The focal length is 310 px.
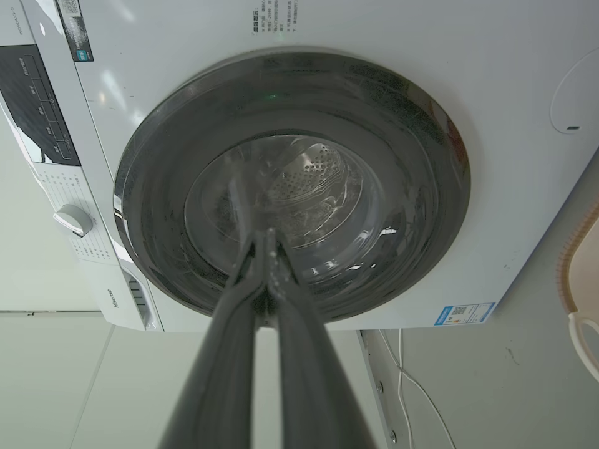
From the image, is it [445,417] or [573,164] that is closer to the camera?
[573,164]

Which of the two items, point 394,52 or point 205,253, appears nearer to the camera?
point 394,52

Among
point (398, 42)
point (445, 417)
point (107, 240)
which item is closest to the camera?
point (398, 42)

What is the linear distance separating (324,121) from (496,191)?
31.7 centimetres

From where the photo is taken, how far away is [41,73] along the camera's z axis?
33.5 cm

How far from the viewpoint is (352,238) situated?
54.4 cm

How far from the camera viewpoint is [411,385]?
1141 millimetres

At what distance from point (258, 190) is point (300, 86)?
0.185 meters

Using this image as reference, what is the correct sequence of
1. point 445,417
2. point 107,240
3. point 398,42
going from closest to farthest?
point 398,42, point 107,240, point 445,417

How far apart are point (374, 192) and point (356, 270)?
6.24 inches

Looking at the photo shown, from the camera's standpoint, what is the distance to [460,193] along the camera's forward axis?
17.71 inches

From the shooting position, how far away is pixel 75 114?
0.365 m

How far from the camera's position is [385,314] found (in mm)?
658

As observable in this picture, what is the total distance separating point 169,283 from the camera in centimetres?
49.5

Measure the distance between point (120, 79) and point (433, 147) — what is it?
0.392 metres

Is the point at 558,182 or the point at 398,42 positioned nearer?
the point at 398,42

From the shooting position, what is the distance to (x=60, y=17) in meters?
0.299

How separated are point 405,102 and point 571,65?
0.238 metres

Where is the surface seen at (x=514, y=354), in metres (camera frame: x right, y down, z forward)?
(0.447, 0.272, 0.684)

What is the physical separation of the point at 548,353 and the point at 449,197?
39.8cm

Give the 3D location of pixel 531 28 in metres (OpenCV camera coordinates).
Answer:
(0.270, -0.228, 0.374)

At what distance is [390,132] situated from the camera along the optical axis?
0.385 m

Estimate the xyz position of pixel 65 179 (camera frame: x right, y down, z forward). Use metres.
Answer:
(-0.364, -0.070, 0.432)
